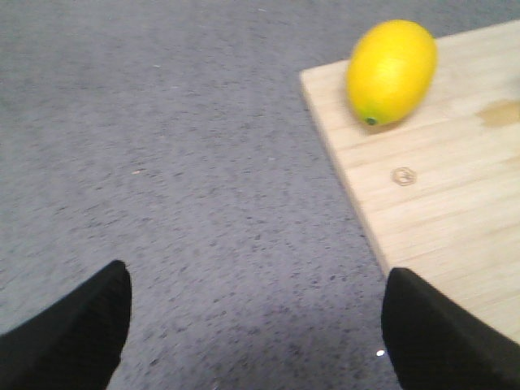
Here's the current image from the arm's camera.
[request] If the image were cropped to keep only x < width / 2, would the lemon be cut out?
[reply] yes
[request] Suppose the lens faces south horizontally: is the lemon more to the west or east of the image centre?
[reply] west
